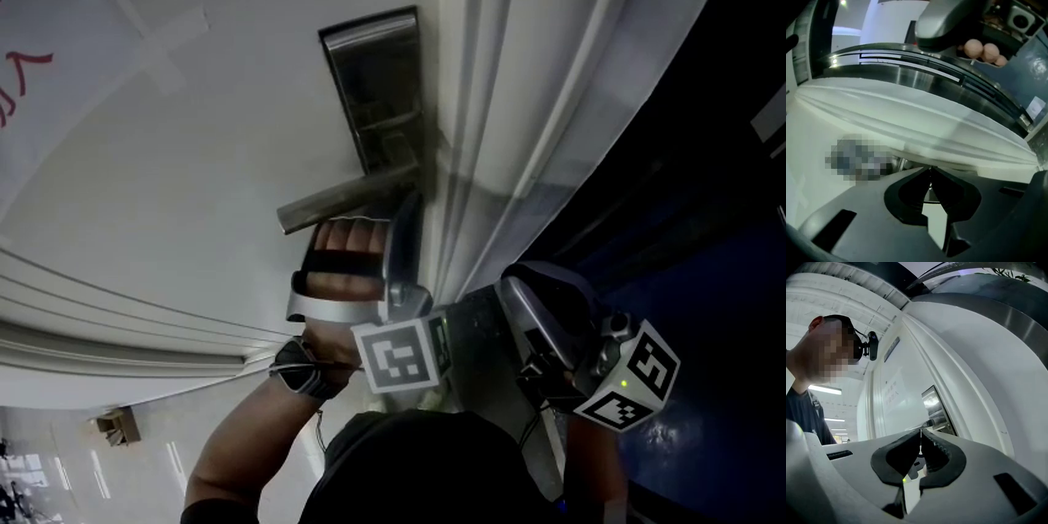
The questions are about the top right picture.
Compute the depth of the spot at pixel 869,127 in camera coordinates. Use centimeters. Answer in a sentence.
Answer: The distance from the camera to the spot at pixel 869,127 is 14.6 centimeters.
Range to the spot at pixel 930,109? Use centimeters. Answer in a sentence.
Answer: The spot at pixel 930,109 lies at roughly 18.3 centimeters from the camera.
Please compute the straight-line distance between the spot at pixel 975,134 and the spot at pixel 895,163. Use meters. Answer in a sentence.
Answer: Measured point to point, the spot at pixel 975,134 and the spot at pixel 895,163 are 0.197 meters apart.
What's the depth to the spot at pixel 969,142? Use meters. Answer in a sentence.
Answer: From the lens, the spot at pixel 969,142 is about 0.153 meters away.
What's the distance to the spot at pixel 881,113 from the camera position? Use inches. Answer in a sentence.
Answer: From the lens, the spot at pixel 881,113 is about 6.5 inches away.
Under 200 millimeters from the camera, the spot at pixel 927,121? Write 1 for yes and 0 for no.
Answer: 1
